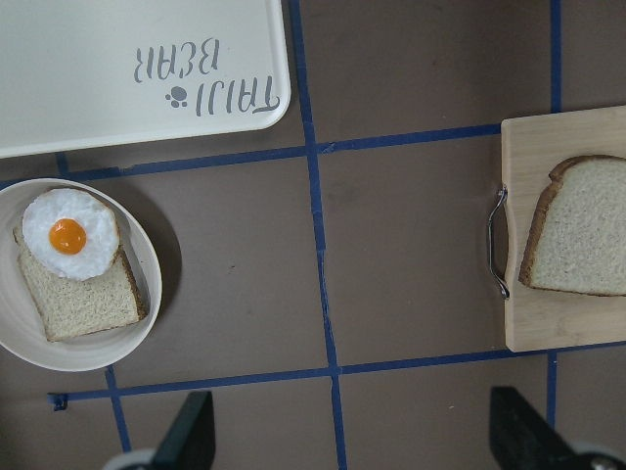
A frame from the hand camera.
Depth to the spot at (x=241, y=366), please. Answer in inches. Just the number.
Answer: 19.5
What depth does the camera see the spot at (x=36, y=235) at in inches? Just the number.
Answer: 17.2
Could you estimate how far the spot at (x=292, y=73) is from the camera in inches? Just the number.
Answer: 16.8
